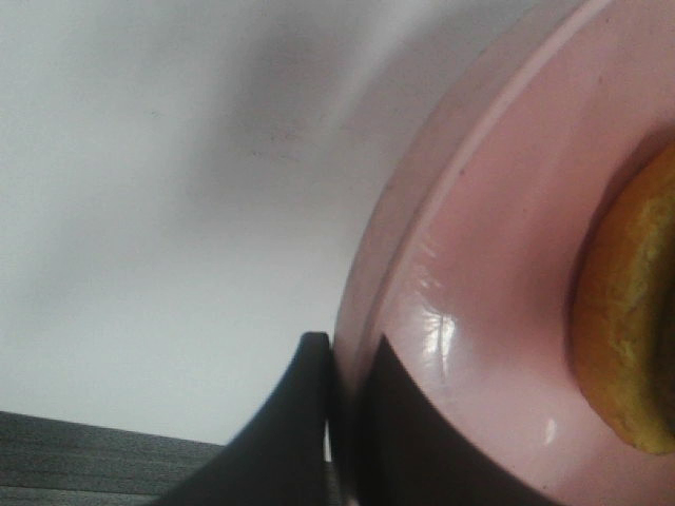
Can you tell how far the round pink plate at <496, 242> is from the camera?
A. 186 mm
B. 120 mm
B. 120 mm
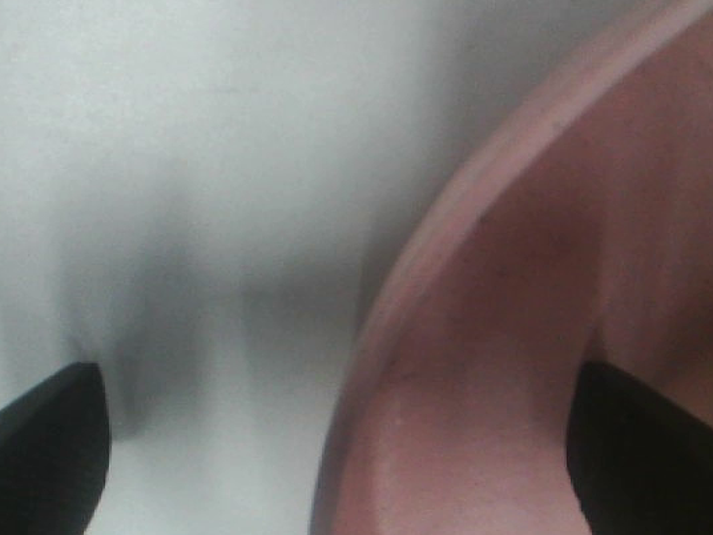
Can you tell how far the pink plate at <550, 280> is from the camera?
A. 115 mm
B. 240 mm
A. 115 mm
